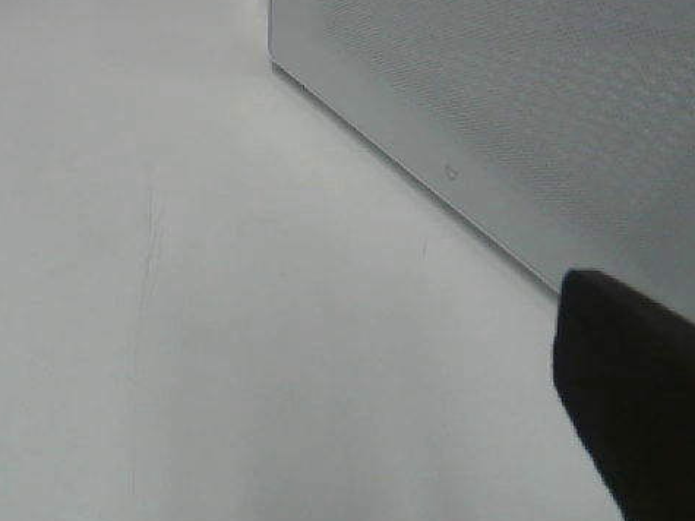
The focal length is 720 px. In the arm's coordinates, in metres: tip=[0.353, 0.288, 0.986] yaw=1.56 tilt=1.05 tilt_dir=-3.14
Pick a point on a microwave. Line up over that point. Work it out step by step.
Microwave: pixel (515, 10)
Where the gripper would land: below the picture
Gap right in the picture ~ 0.118 m
Gap up in the picture ~ 0.229 m
Picture right, in the arm's axes = (cos(yaw), sin(yaw)) = (cos(1.56), sin(1.56)) = (0.011, 1.000)
Picture up, in the arm's axes = (-sin(yaw), cos(yaw)) = (-1.000, 0.011)
Move = gap right * picture right + gap up * picture up = 0.118 * (0.011, 1.000) + 0.229 * (-1.000, 0.011) = (-0.228, 0.121) m
Goal = tip + move = (0.353, 0.288) + (-0.228, 0.121) = (0.125, 0.409) m
Length of the move = sqrt((-0.228)**2 + 0.121**2) = 0.258 m
Lined up to begin with (within 0.02 m)? 0.258 >= 0.02, so no
